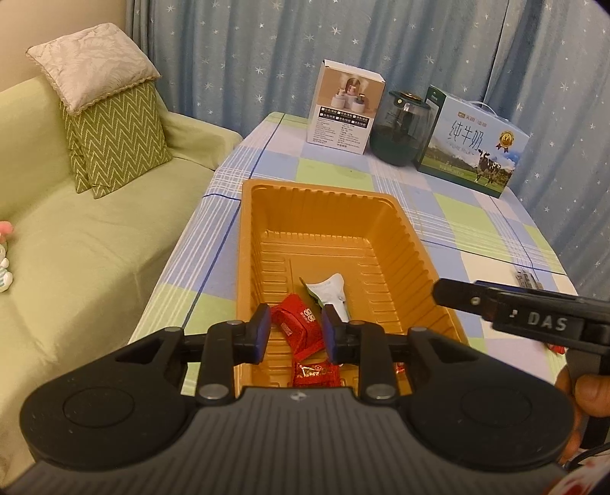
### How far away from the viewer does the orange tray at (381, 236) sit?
about 15.2in

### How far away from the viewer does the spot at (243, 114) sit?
about 42.4in

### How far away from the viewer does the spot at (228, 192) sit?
about 16.8in

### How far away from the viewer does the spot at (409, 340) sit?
about 3.5in

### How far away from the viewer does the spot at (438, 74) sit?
about 27.9in

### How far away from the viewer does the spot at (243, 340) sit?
about 3.8in

